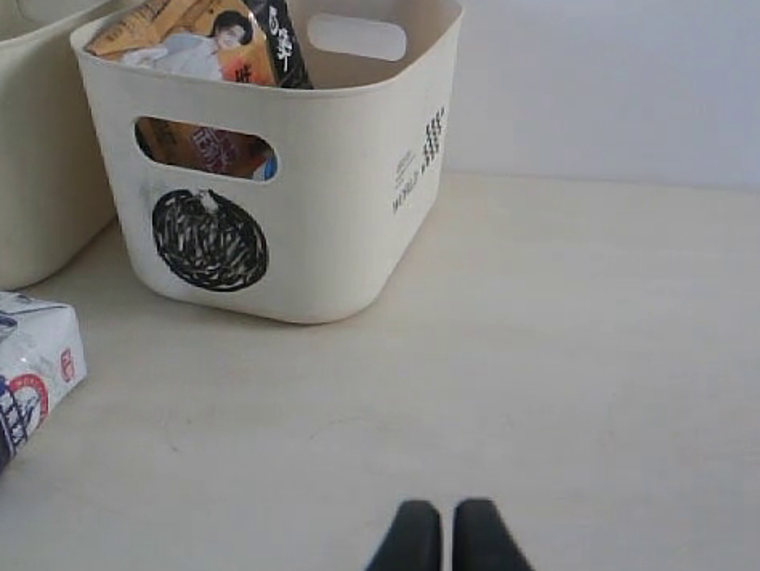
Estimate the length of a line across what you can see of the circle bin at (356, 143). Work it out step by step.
Physical size ~ 21.3 cm
Opposite edges: (105, 157), (441, 157)
Size in pixels = 441 - 105 = 336 px
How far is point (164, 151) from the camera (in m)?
0.419
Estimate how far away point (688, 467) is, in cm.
39.1
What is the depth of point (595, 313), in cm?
50.0
